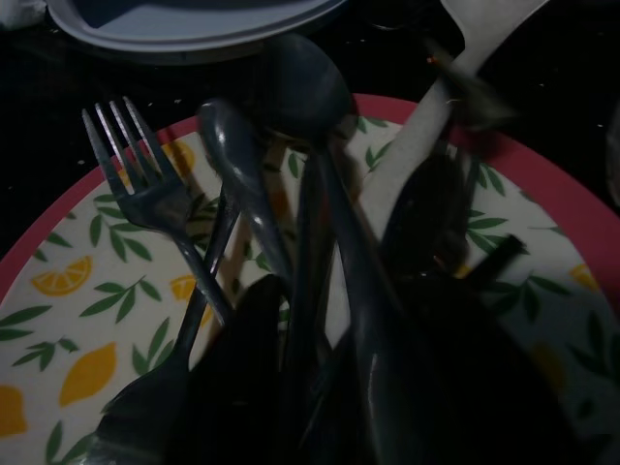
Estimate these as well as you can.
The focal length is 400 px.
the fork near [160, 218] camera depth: 0.129 meters.
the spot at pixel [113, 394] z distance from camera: 0.117 meters.
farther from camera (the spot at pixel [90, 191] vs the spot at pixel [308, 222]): The spot at pixel [90, 191].
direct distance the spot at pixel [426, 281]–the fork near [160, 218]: 0.086 meters.
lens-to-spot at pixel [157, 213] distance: 0.130 meters.
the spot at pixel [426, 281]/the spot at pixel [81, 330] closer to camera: The spot at pixel [426, 281].
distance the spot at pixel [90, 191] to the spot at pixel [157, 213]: 0.054 meters.
